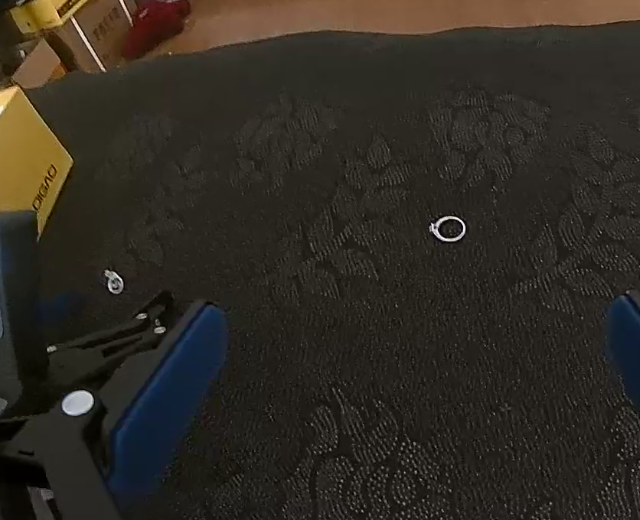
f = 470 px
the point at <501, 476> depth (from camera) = 0.209 m.
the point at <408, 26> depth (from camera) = 1.130 m.
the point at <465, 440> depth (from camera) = 0.224 m.
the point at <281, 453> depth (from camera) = 0.249 m.
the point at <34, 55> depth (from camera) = 1.141 m.
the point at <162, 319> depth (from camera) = 0.301 m.
